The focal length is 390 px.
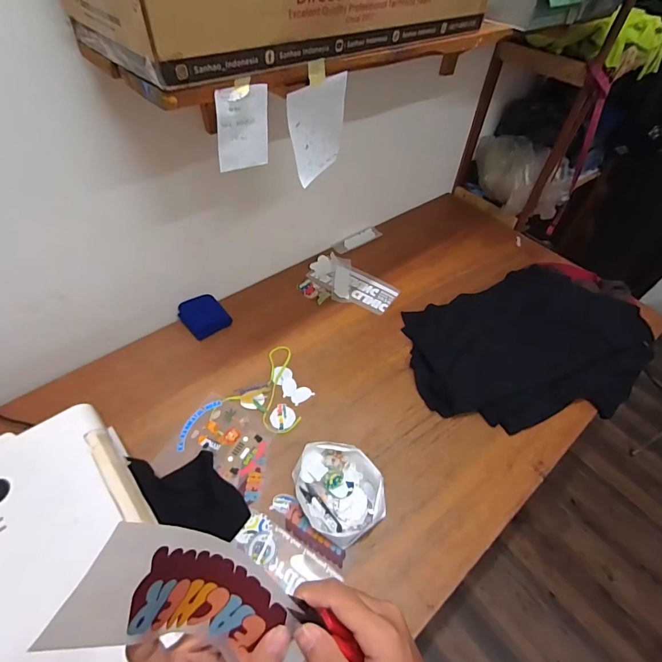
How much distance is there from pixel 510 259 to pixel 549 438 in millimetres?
654

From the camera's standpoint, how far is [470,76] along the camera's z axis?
4.155ft

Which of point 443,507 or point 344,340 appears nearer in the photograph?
point 443,507

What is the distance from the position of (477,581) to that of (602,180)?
1872 mm

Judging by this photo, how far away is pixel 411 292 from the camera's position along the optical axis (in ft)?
4.023

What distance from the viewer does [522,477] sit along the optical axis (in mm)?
850

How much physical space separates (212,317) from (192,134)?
453mm

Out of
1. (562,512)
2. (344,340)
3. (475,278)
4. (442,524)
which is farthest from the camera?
(562,512)

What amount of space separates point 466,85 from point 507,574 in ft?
5.736

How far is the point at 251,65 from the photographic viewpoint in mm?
489

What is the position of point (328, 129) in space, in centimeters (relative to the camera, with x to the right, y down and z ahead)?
(-0.4, -33.6, 64.3)

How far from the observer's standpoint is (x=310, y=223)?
1.224m

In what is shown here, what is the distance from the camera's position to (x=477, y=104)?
1.391m

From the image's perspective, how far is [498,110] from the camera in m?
1.485

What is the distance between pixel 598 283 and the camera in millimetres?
1228

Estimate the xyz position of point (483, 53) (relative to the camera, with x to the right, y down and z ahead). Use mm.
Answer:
(487, -888, 1232)

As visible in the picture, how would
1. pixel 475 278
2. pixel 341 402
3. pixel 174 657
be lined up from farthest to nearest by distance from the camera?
pixel 475 278 → pixel 341 402 → pixel 174 657

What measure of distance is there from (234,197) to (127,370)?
20.76 inches

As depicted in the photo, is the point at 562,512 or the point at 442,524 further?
the point at 562,512

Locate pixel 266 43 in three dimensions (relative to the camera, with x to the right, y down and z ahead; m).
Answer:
(-0.080, -0.359, 0.480)

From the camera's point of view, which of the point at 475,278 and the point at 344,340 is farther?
the point at 475,278

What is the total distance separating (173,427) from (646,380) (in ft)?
8.252

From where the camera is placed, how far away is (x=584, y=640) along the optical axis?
4.383 feet
